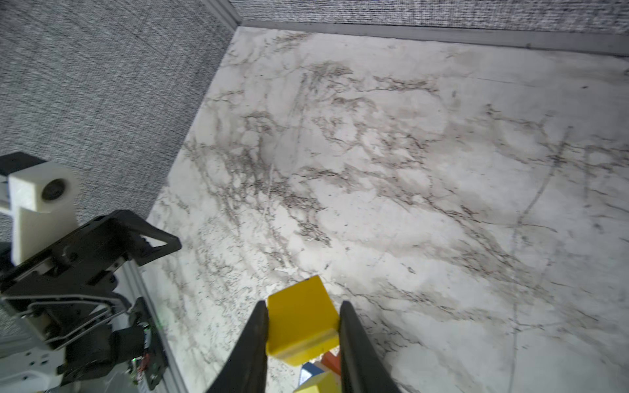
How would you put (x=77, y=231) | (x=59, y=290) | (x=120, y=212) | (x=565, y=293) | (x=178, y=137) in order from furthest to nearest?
(x=178, y=137) → (x=120, y=212) → (x=77, y=231) → (x=565, y=293) → (x=59, y=290)

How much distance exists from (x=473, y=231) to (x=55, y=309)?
409 mm

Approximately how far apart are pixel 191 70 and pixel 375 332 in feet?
2.486

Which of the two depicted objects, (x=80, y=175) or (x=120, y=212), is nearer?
(x=120, y=212)

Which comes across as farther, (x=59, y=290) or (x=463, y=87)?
(x=463, y=87)

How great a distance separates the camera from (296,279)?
353mm

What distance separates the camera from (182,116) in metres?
0.688

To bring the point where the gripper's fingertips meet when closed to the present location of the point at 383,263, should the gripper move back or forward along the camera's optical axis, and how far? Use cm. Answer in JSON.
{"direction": "forward", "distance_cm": 19.6}

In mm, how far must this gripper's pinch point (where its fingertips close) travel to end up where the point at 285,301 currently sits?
12

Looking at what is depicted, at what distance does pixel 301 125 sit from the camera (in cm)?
41.9

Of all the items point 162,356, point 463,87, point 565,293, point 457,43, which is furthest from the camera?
point 162,356

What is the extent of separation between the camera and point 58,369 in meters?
0.381

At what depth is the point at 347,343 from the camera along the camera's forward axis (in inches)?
2.84

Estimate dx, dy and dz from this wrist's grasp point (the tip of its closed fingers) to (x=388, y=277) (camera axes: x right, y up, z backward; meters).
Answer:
(0.108, -0.056, -0.189)

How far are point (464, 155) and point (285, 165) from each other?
0.901ft

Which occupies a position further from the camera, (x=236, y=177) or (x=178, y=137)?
(x=178, y=137)

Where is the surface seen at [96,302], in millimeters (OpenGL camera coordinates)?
(-175, -89, -185)

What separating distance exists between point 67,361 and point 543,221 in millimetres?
725

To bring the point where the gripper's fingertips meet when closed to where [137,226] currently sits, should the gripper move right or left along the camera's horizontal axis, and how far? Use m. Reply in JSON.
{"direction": "left", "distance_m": 0.186}

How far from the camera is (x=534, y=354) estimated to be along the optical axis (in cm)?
20.5

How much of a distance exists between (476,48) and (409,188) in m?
0.191

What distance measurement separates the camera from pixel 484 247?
240 mm

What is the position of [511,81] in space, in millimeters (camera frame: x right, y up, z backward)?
(243, 118, -259)

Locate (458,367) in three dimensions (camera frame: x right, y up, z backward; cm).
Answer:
(16.0, -17.5, -23.0)

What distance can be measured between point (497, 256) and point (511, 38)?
9.91 inches

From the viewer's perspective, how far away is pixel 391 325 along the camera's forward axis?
270 mm

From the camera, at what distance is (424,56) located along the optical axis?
1.055 ft
